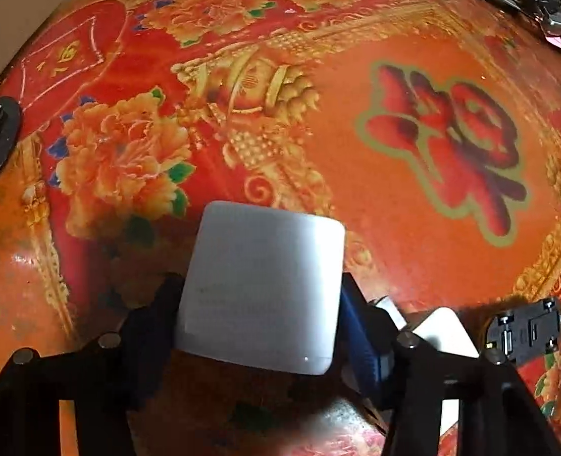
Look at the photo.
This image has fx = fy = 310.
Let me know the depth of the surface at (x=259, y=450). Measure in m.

The depth is 0.116 m.

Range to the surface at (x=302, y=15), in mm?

That's 202 mm.

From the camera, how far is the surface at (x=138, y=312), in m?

The camera is 0.083 m from the surface at (x=138, y=312).

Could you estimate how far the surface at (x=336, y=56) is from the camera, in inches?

Roughly 7.4 in.

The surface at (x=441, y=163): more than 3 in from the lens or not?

yep

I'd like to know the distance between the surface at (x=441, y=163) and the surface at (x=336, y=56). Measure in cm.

The distance is about 10.0 cm.

